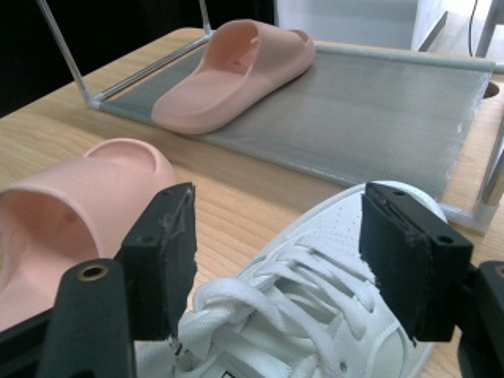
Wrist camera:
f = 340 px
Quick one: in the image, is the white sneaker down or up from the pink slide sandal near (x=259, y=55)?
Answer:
down
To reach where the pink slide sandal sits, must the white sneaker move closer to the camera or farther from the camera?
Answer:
farther
